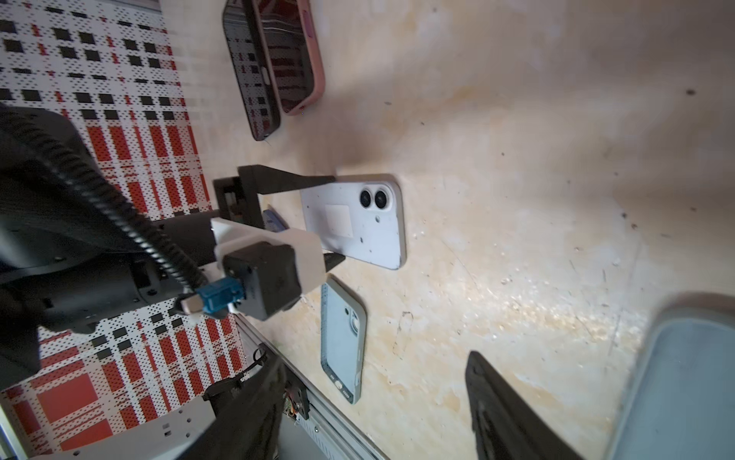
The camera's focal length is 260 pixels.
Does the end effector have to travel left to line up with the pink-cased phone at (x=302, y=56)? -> yes
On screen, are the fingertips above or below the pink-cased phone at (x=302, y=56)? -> below
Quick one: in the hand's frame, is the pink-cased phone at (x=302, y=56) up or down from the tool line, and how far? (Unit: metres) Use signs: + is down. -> -0.110
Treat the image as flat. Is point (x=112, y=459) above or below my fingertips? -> below
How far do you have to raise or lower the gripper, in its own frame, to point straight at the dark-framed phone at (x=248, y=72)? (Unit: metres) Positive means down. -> -0.102
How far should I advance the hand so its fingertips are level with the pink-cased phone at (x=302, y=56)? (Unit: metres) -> 0.211
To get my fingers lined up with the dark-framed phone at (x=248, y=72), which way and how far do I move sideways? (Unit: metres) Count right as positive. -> -0.149
